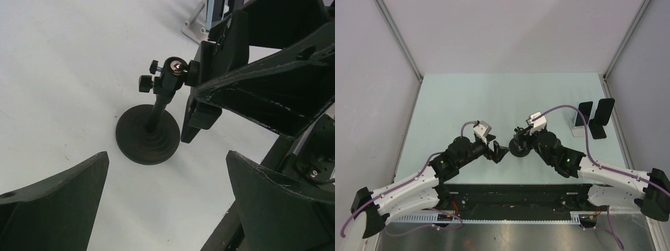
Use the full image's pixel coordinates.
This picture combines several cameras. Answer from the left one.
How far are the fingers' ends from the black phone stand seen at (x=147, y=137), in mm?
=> About 198 millimeters.
